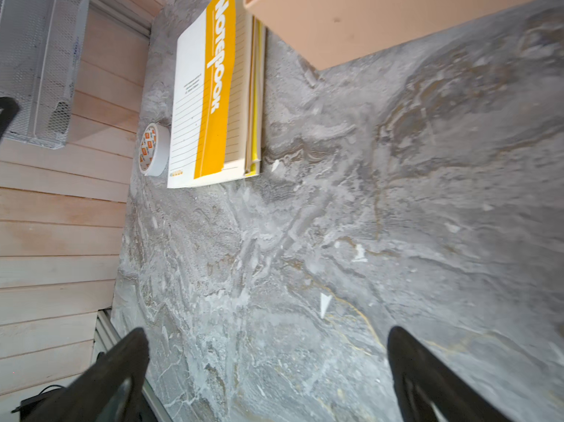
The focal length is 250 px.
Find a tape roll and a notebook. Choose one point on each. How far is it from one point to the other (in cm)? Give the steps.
Tape roll: at (154, 147), depth: about 47.3 cm
Notebook: at (218, 88), depth: about 29.0 cm
Difference across the image: about 16.2 cm
Depth difference = 47.3 - 29.0 = 18.3 cm
Total distance = sqrt(difference across the image^2 + depth difference^2) = sqrt(16.2^2 + 18.3^2) = 24.4 cm
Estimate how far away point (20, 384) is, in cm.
54.8
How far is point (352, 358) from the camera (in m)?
0.183
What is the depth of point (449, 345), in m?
0.145
